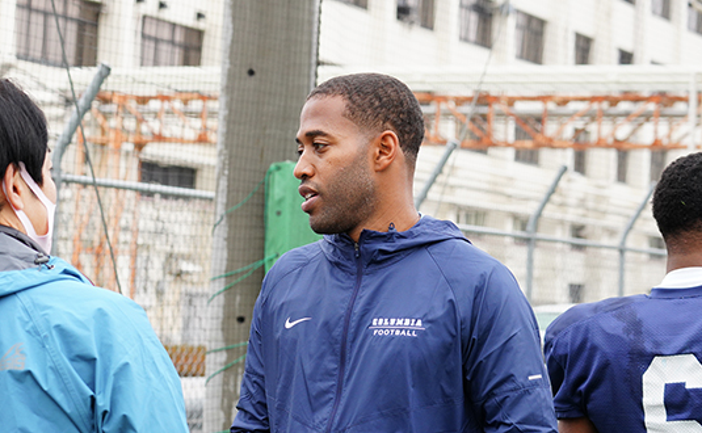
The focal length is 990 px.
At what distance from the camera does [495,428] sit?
213 cm

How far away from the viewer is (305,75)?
383 cm

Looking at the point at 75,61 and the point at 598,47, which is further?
the point at 598,47

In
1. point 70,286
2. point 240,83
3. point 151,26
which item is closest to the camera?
point 70,286

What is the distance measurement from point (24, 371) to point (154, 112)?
13.9m

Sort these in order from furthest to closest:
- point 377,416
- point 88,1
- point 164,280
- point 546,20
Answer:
point 546,20, point 88,1, point 164,280, point 377,416

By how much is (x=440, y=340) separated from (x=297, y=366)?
0.35 metres

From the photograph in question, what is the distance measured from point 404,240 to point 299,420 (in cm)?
48

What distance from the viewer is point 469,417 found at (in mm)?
2207

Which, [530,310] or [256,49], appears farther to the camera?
[256,49]

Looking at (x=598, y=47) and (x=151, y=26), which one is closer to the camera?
(x=151, y=26)

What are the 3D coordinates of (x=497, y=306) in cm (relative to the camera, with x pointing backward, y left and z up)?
(-217, -32, -20)

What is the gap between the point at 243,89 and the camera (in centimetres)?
376

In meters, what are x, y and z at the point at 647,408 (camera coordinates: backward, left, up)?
(-2.51, -0.75, -0.49)

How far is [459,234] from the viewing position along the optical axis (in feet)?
7.77

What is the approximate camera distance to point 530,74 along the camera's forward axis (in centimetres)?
2058

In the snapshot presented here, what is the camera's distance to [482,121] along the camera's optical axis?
2369 centimetres

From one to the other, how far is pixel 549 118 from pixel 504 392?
23.1 metres

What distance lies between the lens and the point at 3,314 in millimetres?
1536

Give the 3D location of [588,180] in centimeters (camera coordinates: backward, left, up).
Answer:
(-2941, -700, 106)

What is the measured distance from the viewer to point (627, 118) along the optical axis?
21880mm

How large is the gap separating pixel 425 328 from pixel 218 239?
181cm

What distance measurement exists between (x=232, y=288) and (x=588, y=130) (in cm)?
2224
